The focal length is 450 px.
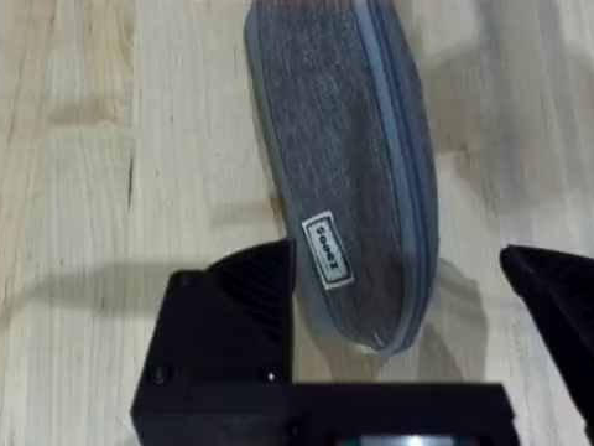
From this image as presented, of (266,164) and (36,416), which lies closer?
(36,416)

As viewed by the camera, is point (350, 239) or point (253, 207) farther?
point (253, 207)

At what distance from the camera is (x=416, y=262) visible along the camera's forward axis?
182 mm

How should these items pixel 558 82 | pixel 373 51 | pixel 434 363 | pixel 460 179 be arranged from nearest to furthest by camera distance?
pixel 373 51 < pixel 434 363 < pixel 460 179 < pixel 558 82

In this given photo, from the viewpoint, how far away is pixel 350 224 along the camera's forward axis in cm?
20.5

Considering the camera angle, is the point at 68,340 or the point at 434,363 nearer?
the point at 68,340

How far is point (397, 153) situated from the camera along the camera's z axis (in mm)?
192

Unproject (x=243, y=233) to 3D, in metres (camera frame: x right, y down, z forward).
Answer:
(-0.032, 0.006, 0.266)

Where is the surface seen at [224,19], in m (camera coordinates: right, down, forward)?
(-0.048, -0.134, 0.298)

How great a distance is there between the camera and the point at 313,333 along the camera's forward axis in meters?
0.26

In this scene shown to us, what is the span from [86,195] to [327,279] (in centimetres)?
14.5

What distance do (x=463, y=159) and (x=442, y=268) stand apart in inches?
3.01

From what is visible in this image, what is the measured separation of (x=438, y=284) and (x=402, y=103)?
0.13 m

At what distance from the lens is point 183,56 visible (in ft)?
0.94

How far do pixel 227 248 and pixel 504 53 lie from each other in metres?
0.24

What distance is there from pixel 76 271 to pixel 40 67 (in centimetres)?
12.7

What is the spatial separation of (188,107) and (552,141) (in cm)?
24.8

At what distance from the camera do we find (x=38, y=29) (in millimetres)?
277

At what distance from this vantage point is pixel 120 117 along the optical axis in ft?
0.89

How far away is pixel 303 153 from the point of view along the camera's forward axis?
0.23m

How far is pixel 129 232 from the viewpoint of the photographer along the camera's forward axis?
256mm

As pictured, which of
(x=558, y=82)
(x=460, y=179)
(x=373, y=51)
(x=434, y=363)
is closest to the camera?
(x=373, y=51)

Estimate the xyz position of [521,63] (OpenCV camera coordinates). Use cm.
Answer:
(16.2, -11.5, 32.7)
